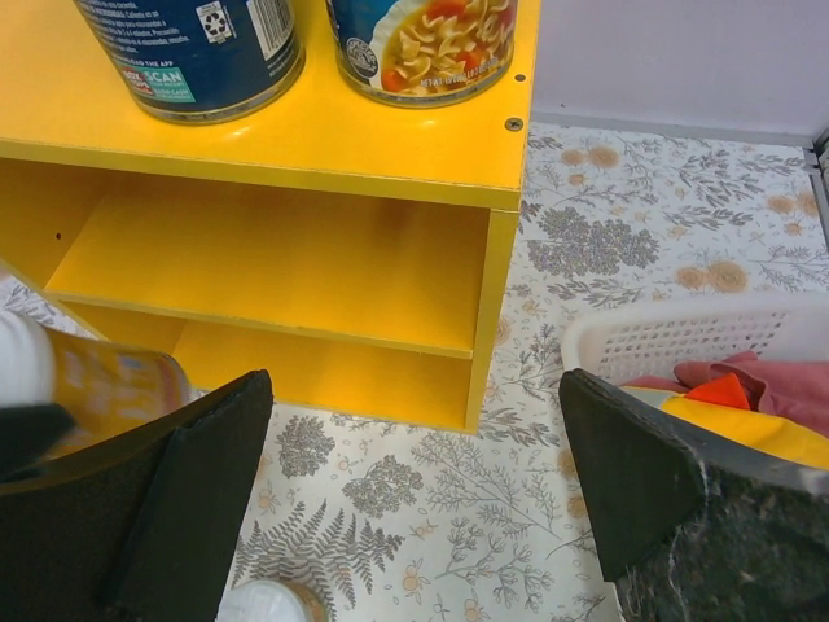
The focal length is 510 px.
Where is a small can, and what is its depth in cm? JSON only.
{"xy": [197, 61], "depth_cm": 20.1}
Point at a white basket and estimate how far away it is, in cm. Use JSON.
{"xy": [628, 342], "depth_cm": 46.5}
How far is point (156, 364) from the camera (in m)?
0.206
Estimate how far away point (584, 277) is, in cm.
58.5
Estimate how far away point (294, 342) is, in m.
0.549
